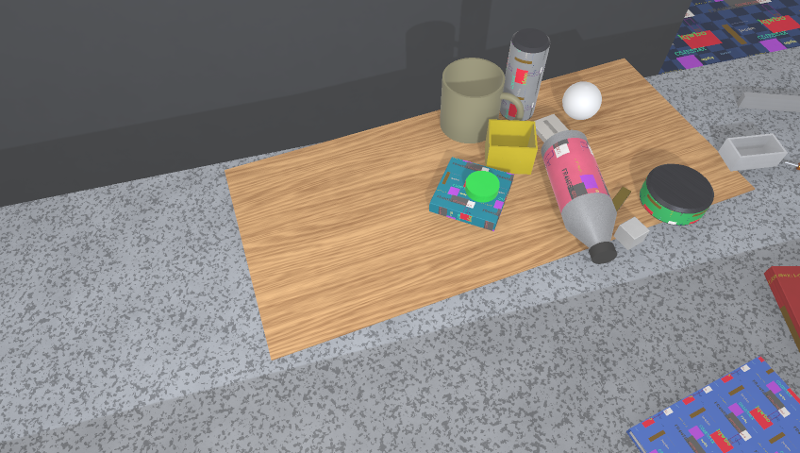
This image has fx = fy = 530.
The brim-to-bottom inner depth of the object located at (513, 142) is 2 in.
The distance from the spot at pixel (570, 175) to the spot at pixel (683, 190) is 6 in.
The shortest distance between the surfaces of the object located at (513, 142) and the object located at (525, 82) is 2 in.
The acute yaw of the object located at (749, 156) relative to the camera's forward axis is 85 deg.
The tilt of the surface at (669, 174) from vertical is 90 deg.
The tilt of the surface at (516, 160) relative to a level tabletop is 90 deg.
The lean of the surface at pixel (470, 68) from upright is 0 deg.
